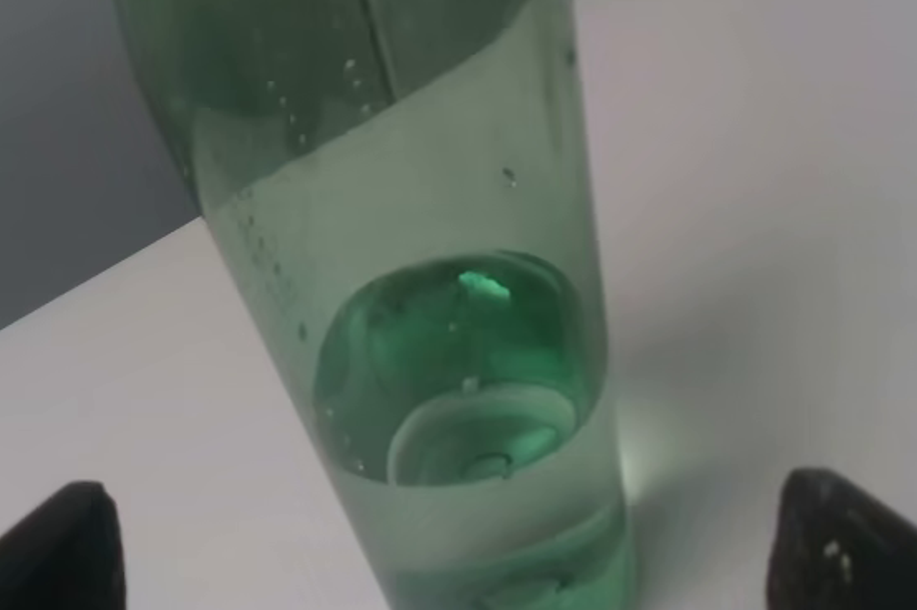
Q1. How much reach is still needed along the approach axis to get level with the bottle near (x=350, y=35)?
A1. approx. 0.9 in

